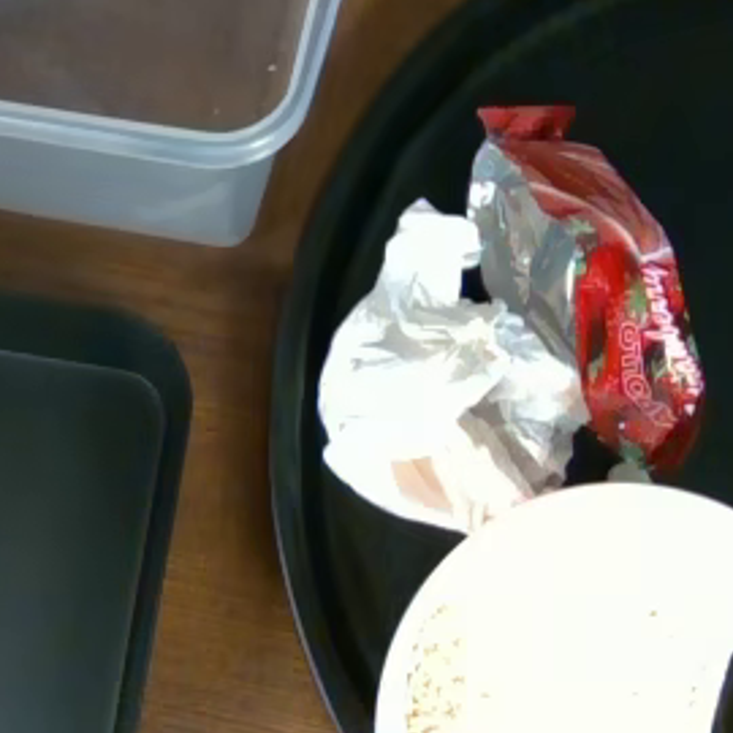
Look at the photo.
Query: What's the grasp width for the white napkin?
Result: 70 mm.
Query: Q: distance between the red wrapper seen at x=633, y=346 and the white napkin seen at x=452, y=411?
Result: 52 mm.
